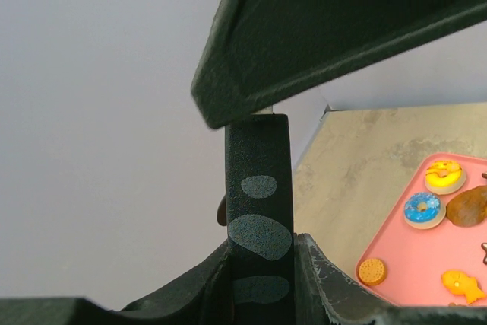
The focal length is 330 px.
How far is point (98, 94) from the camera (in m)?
0.572
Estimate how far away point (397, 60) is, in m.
0.754
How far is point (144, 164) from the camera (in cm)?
63.9
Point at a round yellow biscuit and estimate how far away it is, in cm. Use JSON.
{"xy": [371, 270], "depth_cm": 56.9}
